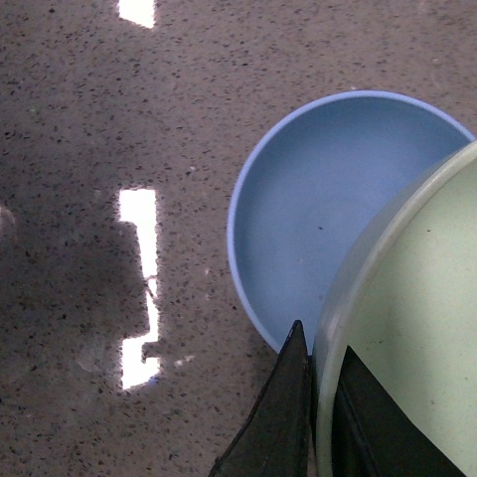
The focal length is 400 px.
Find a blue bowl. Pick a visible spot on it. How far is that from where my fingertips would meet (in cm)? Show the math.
Where the fingertips would meet: at (299, 332), depth: about 10.0 cm
Blue bowl: at (344, 153), depth: about 19.4 cm
Forward = object depth - fingertip depth = 19.4 - 10.0 = 9.4 cm
Right of the fingertips: about 2.9 cm
Down from the fingertips: about -6.7 cm
Straight-line distance = sqrt(forward^2 + right^2 + down^2) = sqrt(9.4^2 + 2.9^2 + (-6.7)^2) = 11.9 cm
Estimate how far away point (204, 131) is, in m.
0.22
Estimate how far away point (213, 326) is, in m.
0.20
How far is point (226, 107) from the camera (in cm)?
21.9
